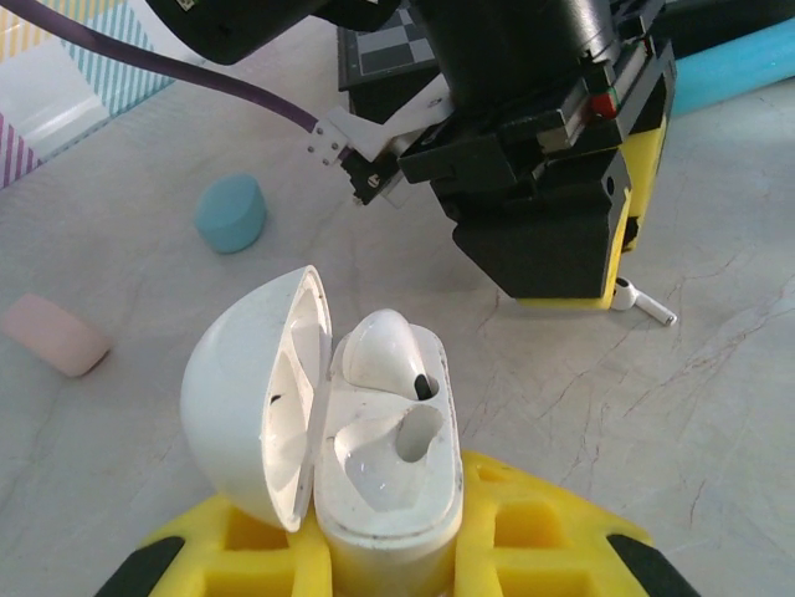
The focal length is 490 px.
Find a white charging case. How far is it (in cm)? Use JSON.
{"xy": [246, 407], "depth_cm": 5.7}
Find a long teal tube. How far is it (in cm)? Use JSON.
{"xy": [754, 61], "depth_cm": 29.7}
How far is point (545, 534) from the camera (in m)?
0.07
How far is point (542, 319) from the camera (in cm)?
23.4
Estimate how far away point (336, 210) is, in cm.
32.4
